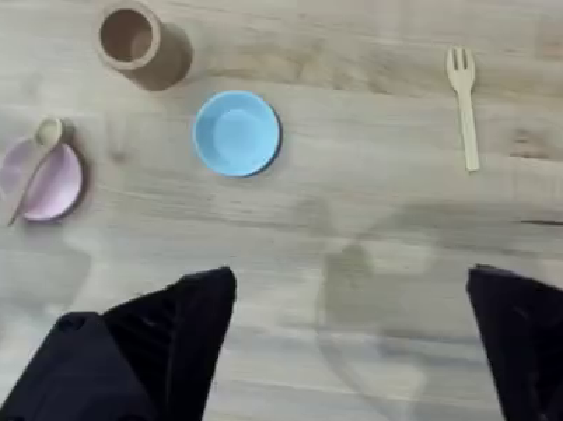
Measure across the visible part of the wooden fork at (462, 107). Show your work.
Physical size: about 10.6 cm
Opposite edges: (459, 48), (465, 161)
Size in pixels = sqrt((465 - 459)^2 + (161 - 48)^2) = 113 px
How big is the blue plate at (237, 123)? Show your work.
Physical size: about 7.9 cm
Opposite edges: (193, 133), (279, 133)
Size in pixels = 279 - 193 = 86 px
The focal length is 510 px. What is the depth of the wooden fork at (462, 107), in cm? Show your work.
Depth = focal length * physical size / size in pixels = 510 * 10.6 / 113 = 47.8 cm
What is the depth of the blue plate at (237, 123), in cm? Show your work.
Depth = focal length * physical size / size in pixels = 510 * 7.9 / 86 = 46.8 cm
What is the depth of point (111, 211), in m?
0.485
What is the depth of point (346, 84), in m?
0.481
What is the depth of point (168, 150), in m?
0.483
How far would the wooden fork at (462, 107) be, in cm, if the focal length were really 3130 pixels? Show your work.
Depth = focal length * physical size / size in pixels = 3130 * 10.6 / 113 = 293.6 cm
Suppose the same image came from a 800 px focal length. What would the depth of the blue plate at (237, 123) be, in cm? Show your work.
Depth = focal length * physical size / size in pixels = 800 * 7.9 / 86 = 73.5 cm
